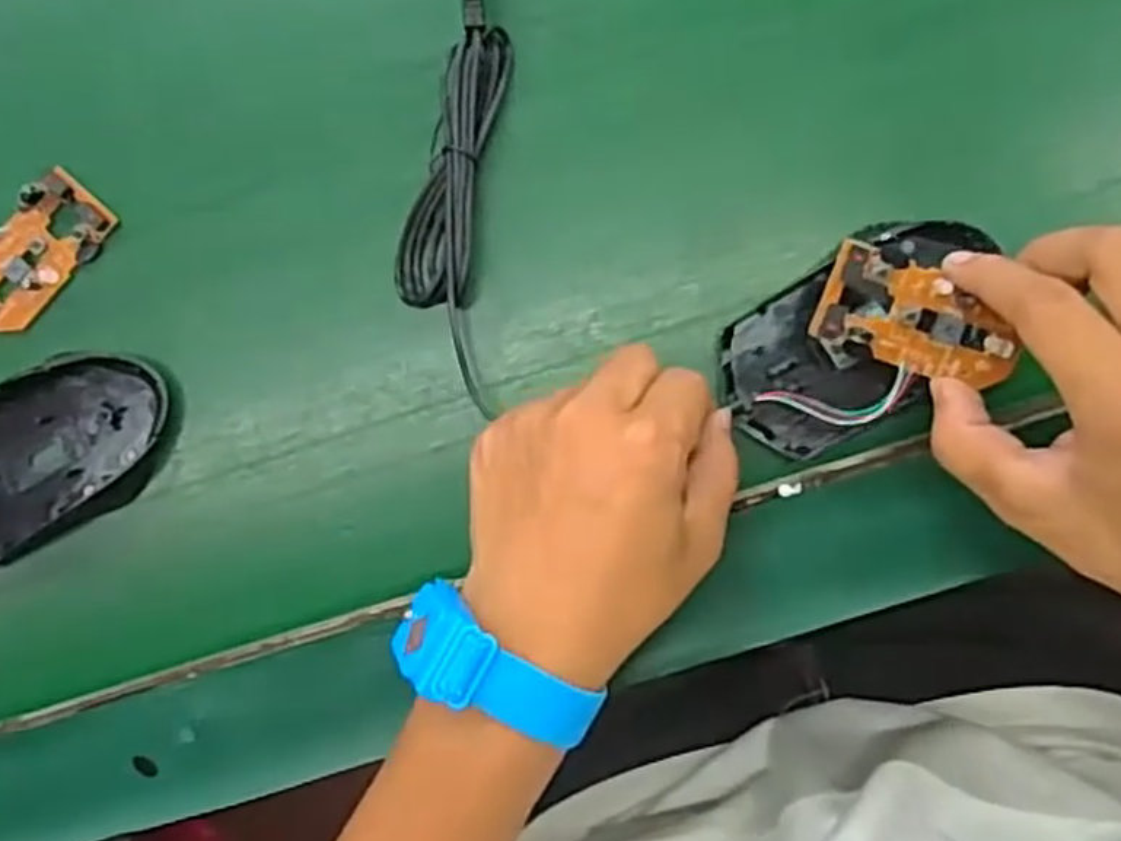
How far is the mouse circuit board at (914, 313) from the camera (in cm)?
34.1
